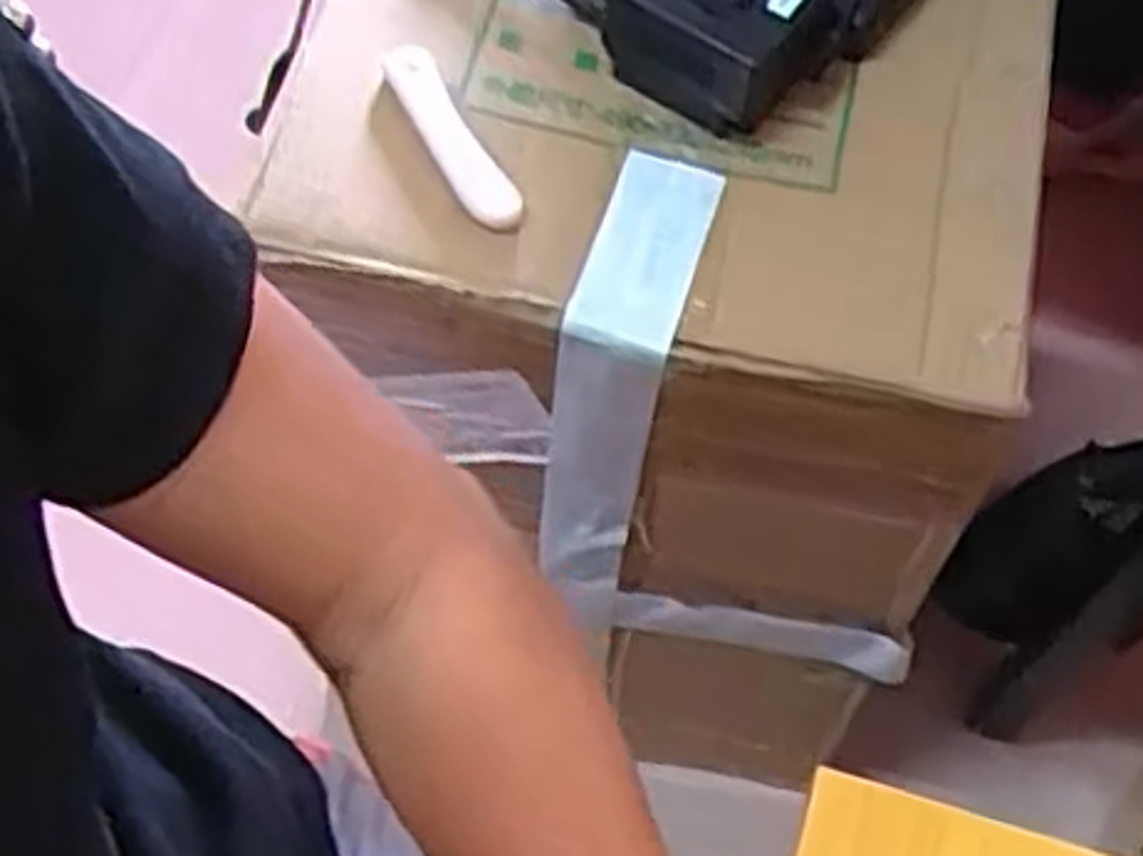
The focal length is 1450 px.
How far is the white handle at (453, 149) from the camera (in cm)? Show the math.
Endpoints: (392, 48), (510, 232)
Actual size ≈ 9.0 cm
Size in pixels = √((510 − 392)² + (232 − 48)²) = 219 px
Depth = focal length × actual size ÷ size in pixels = 1450 × 9.0 ÷ 219 = 59.6 cm
